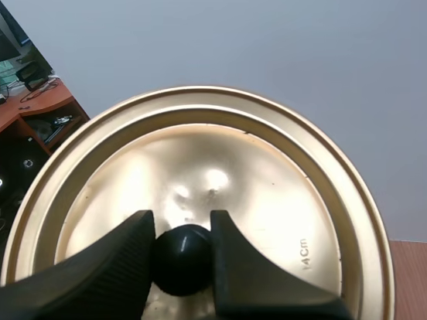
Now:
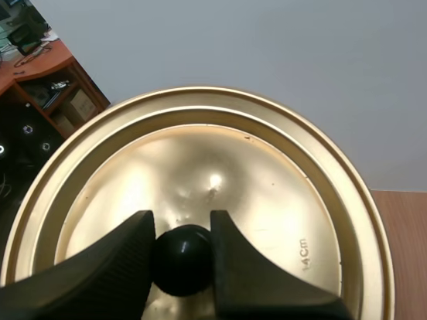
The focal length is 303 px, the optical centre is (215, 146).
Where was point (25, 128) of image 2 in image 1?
[26, 162]
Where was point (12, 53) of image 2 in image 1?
[19, 89]
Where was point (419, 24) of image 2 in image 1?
[411, 83]
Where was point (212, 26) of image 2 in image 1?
[212, 79]
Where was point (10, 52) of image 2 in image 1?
[17, 88]
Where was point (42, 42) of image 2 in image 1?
[49, 78]
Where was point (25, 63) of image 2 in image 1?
[30, 99]
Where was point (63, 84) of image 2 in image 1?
[66, 119]
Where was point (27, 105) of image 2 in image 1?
[29, 139]
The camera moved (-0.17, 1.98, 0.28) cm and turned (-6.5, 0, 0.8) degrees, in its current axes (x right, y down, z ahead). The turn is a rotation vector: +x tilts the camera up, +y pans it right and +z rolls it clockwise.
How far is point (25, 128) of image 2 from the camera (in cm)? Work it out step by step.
In image 1: (26, 162)
Lens distortion: small
Corrected for the turn = (26, 162) rotated by (6.5, 0, -0.8) degrees = (26, 130)
Shift in y = 130 − 128 = 2 px, too small to triangulate
Depth by eye ≈ 196.6 cm
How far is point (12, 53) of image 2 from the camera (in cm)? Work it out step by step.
In image 1: (19, 89)
Lens distortion: small
Corrected for the turn = (19, 89) rotated by (6.5, 0, -0.8) degrees = (12, 55)
Shift in y = 55 − 53 = 2 px, too small to triangulate
Depth by eye ≈ 220.8 cm
